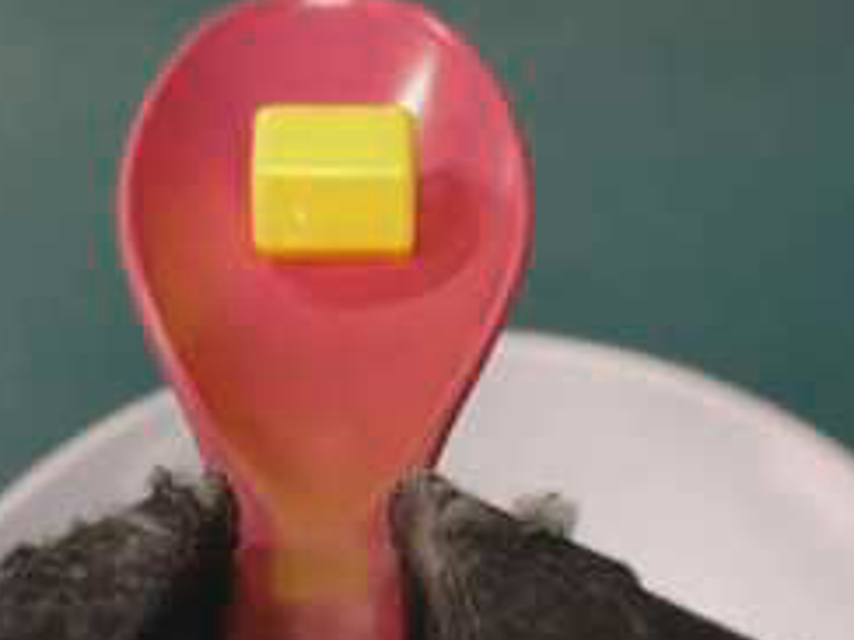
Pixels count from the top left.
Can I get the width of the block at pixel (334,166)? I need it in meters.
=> 0.014 meters
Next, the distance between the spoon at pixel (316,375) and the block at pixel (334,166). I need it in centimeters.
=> 2.2 centimeters
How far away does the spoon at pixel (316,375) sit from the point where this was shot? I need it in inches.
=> 7.1 inches
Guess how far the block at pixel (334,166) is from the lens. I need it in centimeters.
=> 19.3 centimeters
